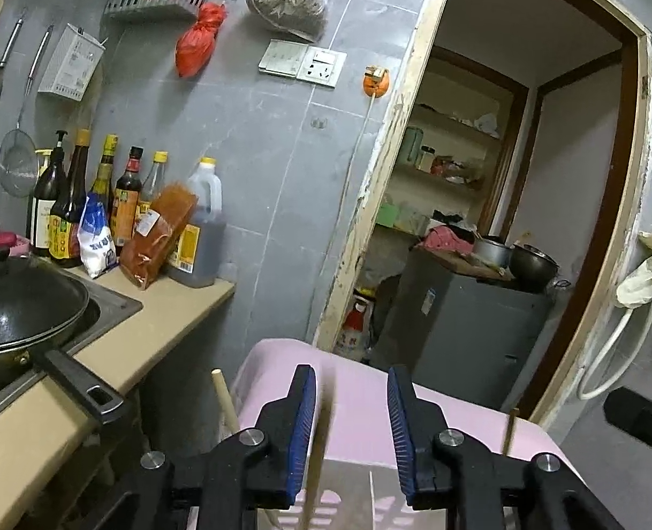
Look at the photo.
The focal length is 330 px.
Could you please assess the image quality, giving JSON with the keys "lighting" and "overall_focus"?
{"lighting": "adequate indoor light, dimmer beyond the doorway", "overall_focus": "mostly clear, slightly soft"}
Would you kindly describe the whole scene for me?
This is a kitchen with grey tiled walls and a beige counter holding a row of bottles, some bags and a covered pan on a stove. An open doorway leads to a small room with shelves and a dark grey cabinet with pots on top. Two black gripper jaws are in the foreground, in front of a pink-topped object.
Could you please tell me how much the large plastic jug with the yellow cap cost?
Sorry, the photo can't show its price.
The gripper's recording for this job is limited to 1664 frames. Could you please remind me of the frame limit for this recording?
The recording is limited to 1664 frames.
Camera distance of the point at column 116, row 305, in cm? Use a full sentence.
The z-distance from the camera to the point at column 116, row 305 is 45.0 cm.
